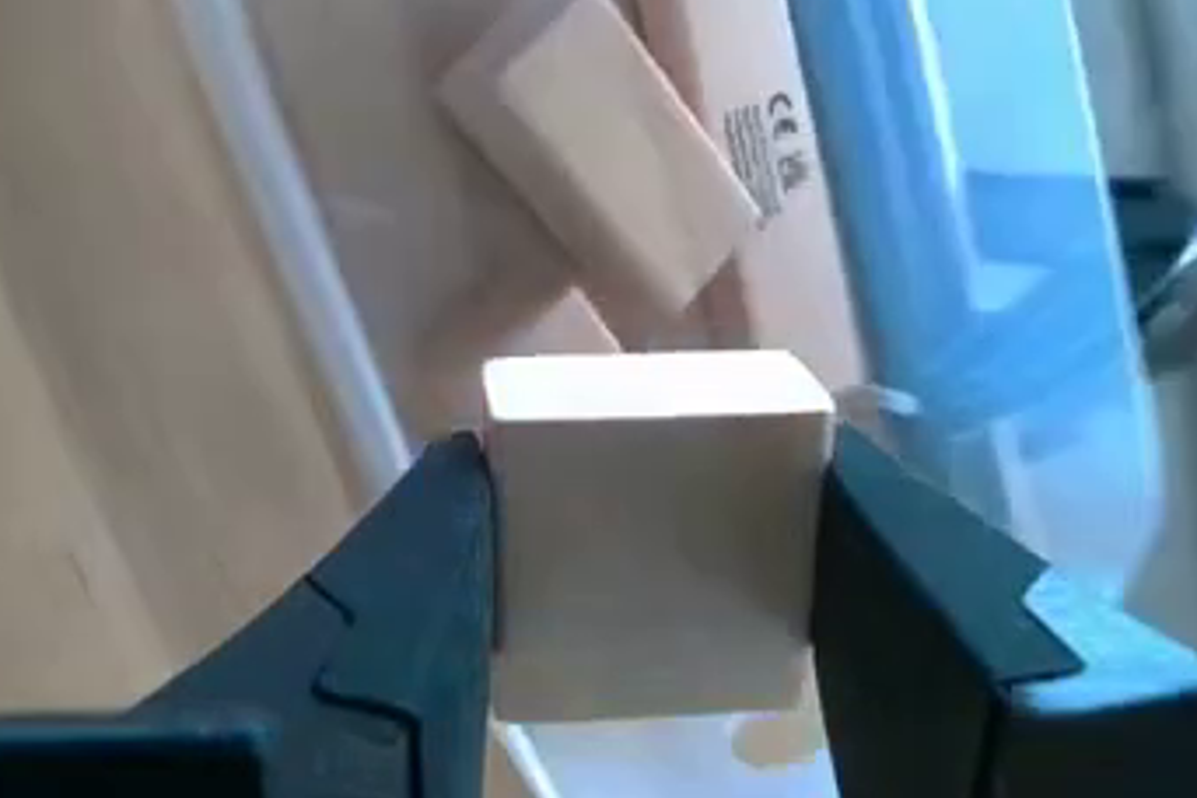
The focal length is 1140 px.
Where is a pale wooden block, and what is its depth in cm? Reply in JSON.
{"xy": [659, 449], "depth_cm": 10.0}
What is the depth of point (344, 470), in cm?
23.8
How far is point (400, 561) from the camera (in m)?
0.078
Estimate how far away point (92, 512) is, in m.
0.215
